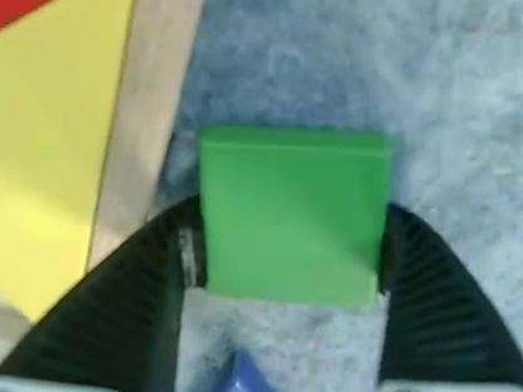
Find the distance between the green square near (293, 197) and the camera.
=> 10.8cm
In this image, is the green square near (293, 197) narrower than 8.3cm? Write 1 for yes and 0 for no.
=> 1
